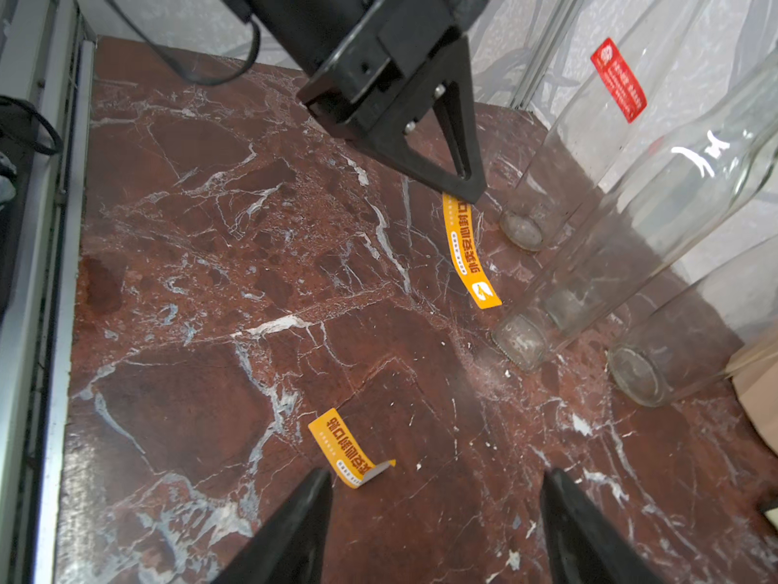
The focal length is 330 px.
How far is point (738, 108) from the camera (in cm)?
16.1
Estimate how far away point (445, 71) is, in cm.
15.0
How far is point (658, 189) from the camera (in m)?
0.185
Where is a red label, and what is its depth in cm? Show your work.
Location: (619, 80)
Edges: (599, 47), (640, 113)
Apparent size = √((640 - 599)² + (113 - 47)²) = 78 px
True size ≈ 6.8 cm
Distance = focal length × true size / apparent size = 330 × 6.8 / 78 = 28.8 cm
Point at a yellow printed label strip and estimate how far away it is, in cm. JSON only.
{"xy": [457, 209], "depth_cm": 20.0}
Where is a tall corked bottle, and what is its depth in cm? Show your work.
Location: (574, 159)
Edges: (572, 98), (630, 133)
Apparent size = √((630 - 572)² + (133 - 98)²) = 68 px
True size ≈ 6.3 cm
Distance = focal length × true size / apparent size = 330 × 6.3 / 68 = 30.6 cm
